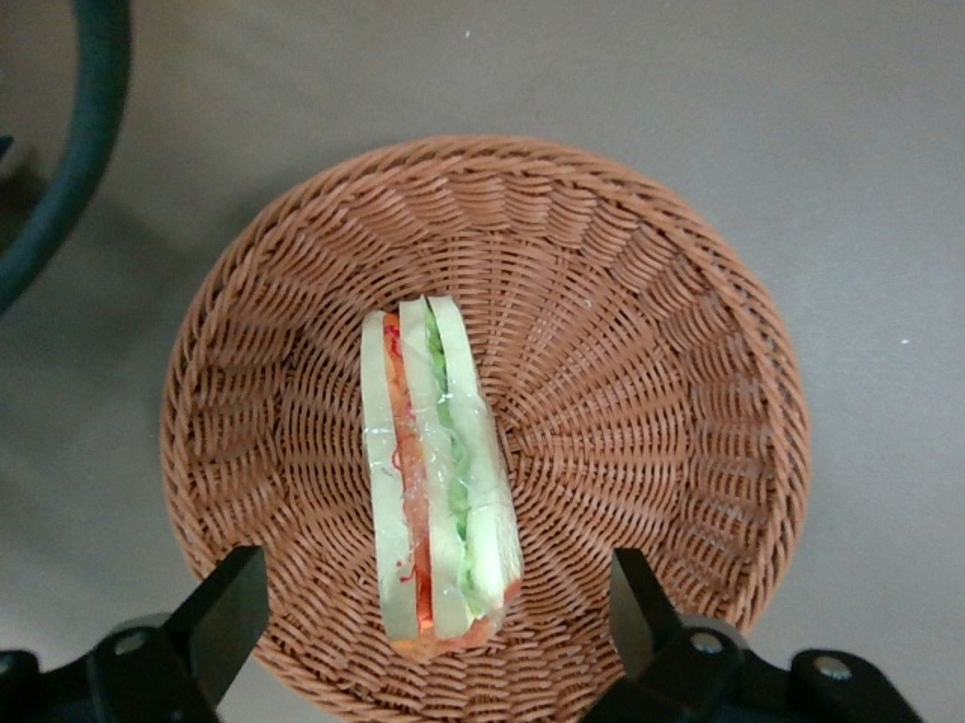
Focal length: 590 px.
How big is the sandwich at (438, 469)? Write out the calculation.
Actual span ≈ 15.0 cm
Opposite edges: (420, 297), (458, 647)
Span in the image = √((458 - 420)² + (647 - 297)²) = 352 px
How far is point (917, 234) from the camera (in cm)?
28.7
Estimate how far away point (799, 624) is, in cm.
32.8
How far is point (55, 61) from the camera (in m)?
0.29
